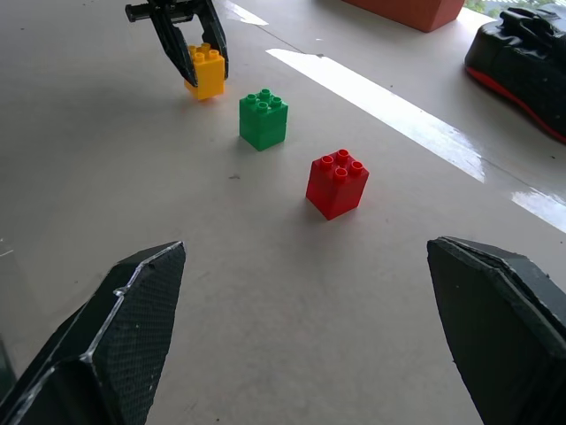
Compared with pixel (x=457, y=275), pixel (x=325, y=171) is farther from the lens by 16.4 cm.
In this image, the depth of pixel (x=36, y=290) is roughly 20.8 cm.
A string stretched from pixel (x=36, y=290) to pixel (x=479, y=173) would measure 35.2 cm.
